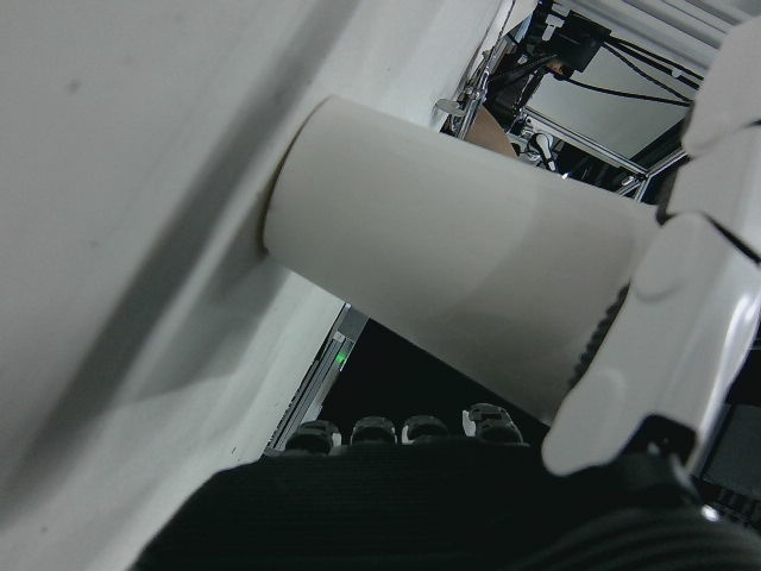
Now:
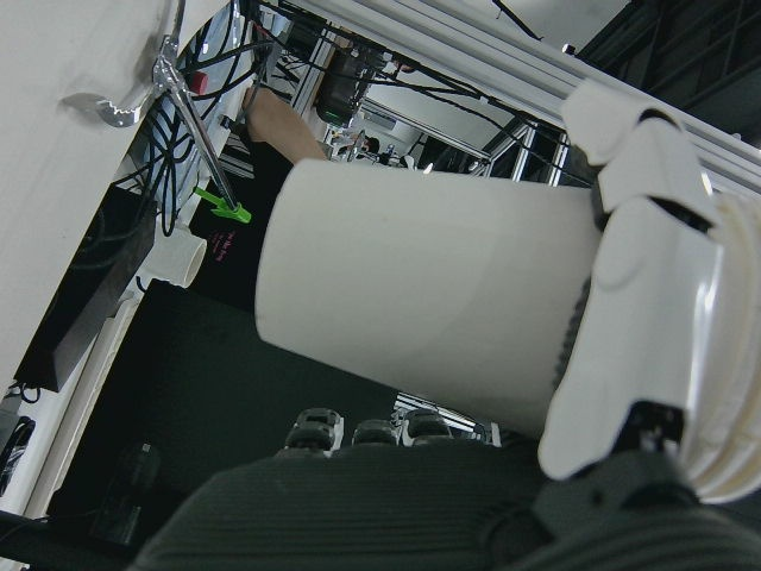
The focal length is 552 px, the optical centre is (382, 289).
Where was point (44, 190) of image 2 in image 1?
hidden
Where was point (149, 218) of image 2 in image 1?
hidden
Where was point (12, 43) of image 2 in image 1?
[447, 54]
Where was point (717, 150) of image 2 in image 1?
out of view
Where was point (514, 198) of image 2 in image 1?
moved
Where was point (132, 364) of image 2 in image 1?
[374, 343]
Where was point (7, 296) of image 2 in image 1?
hidden
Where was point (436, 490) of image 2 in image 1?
on the gripper
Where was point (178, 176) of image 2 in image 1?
hidden
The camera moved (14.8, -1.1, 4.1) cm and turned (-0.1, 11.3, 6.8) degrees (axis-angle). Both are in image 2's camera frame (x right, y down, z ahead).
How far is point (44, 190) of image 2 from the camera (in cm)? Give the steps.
In image 1: hidden, so can't triangulate
Depth by eye: about 36.9 cm
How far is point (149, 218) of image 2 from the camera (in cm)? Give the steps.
In image 1: hidden, so can't triangulate
Depth by eye: about 65.3 cm
